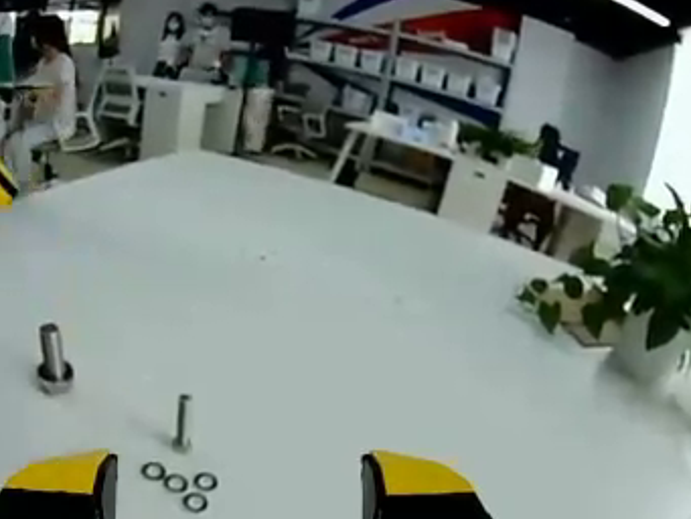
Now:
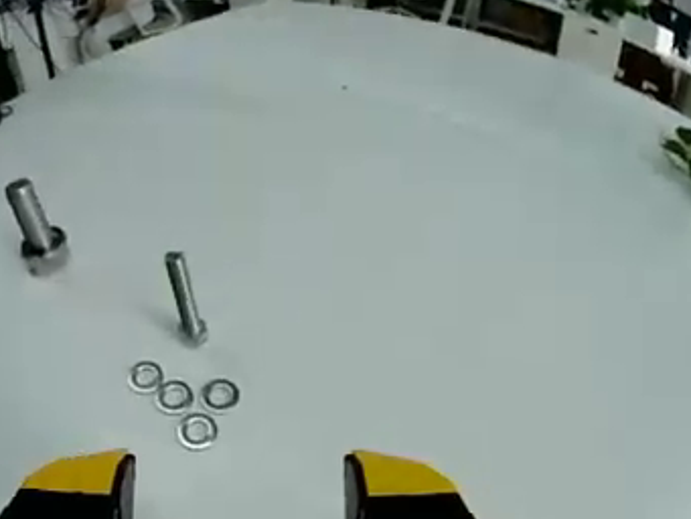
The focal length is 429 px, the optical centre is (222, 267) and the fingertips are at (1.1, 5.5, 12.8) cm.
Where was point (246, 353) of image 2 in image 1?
[227, 457]
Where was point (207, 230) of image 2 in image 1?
[183, 361]
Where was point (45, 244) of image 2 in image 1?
[58, 375]
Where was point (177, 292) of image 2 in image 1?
[180, 421]
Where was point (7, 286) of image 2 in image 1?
[22, 403]
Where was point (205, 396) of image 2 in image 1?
[198, 484]
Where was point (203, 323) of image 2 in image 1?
[188, 439]
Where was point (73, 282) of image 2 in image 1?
[80, 402]
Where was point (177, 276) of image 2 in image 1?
[184, 411]
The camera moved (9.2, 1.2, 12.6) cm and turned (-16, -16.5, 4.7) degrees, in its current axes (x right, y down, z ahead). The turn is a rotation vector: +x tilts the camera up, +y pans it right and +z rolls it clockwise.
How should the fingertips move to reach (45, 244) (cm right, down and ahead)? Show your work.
In image 1: (58, 375)
Lens distortion: large, but it mostly cancels out here
Corrected for the turn = (58, 375) rotated by (16, 16.5, -4.7) degrees = (196, 257)
Shift in x = 196 - 45 = 151 px
Pixels from centre = 196 - 222 = -26 px
Depth = (focal length * move right - pixels from centre * move ahead) / shift = (429 * 9.2 - (-26) * 12.6) / 151 = (3946.8 - (-327.6)) / 151 = 4274.4 / 151 = 28.3 cm
Right of the camera: about -12.4 cm
Down from the camera: about -1.6 cm
From the fingertips = (right, down, depth) - fingertips = (-12.4, -1.6, 28.3) - (1.1, 5.5, 12.8) = (-13.5, -7.1, 15.5) cm
Would the fingertips close on that exact spot? no
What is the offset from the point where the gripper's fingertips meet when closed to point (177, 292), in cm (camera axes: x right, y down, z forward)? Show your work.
In image 1: (180, 421)
Lens distortion: small
Corrected for the turn = (180, 421) rotated by (16, 16.5, -4.7) degrees = (312, 294)
Shift in x = 312 - 177 = 135 px
Pixels from centre = 312 - 222 = 90 px
Depth = (focal length * move right - pixels from centre * move ahead) / shift = (429 * 9.2 - 90 * 12.6) / 135 = (3946.8 - 1134) / 135 = 2812.8 / 135 = 20.8 cm
Right of the camera = (x - centre x) * depth / focal length = (177 - 222) * 20.8 / 429 = -2.2 cm
Down from the camera = (y - centre y) * depth / focal length = (292 - 267) * 20.8 / 429 = 1.2 cm
From the fingertips = (right, down, depth) - fingertips = (-2.2, 1.2, 20.8) - (1.1, 5.5, 12.8) = (-3.3, -4.3, 8.0) cm
Would the fingertips close on that exact spot? no
